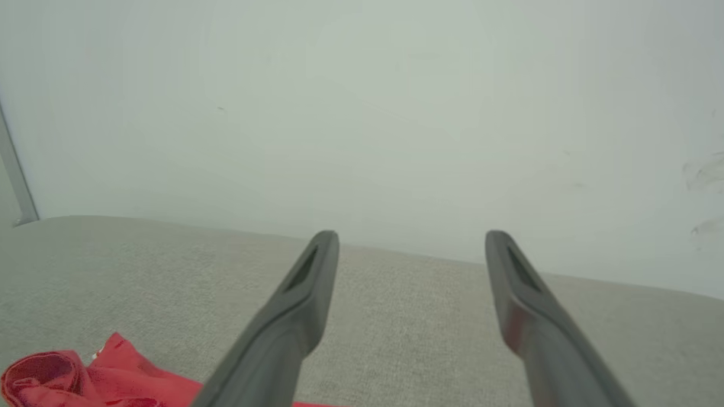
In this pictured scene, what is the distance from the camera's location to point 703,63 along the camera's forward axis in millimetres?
467

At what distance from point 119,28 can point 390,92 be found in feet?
1.82

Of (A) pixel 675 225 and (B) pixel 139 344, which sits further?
(A) pixel 675 225

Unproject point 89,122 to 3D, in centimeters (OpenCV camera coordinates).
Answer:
(-59.4, -17.7, 89.1)

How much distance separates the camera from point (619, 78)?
1.676ft

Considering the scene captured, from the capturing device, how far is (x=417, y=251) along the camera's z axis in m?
0.71

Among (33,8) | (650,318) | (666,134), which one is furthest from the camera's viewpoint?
(33,8)

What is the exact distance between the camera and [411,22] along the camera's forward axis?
59.2 cm

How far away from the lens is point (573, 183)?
1.887 feet

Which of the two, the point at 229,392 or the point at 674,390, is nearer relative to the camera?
the point at 229,392

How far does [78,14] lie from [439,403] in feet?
3.19

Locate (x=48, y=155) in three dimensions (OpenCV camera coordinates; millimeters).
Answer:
(-751, -115, 978)

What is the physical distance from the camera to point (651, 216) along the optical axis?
546 mm

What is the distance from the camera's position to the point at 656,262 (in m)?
0.56

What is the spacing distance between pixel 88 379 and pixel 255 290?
0.17 meters

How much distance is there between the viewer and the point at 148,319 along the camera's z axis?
37.1 centimetres

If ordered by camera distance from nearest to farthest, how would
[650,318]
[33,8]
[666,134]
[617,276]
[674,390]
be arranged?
[674,390], [650,318], [666,134], [617,276], [33,8]

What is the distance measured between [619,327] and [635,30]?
0.42m

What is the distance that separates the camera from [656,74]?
0.49 metres

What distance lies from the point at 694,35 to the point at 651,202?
245 millimetres

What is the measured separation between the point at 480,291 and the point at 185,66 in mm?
685

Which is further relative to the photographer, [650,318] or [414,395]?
[650,318]

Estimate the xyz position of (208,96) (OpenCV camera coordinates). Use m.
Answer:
(-0.289, -0.204, 0.760)
